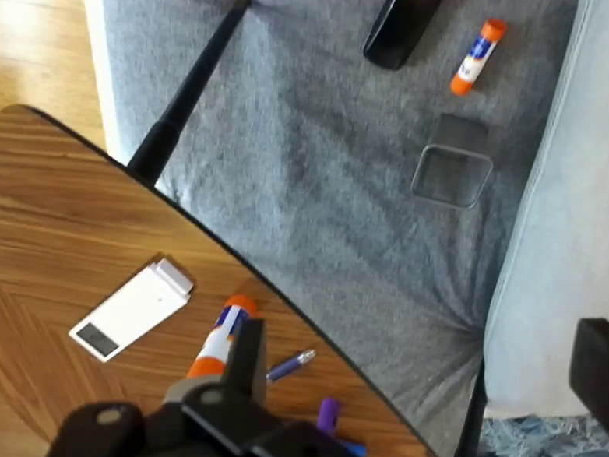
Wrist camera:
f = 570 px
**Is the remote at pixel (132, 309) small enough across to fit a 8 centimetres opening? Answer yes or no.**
Yes

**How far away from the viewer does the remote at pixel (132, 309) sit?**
49.8 centimetres

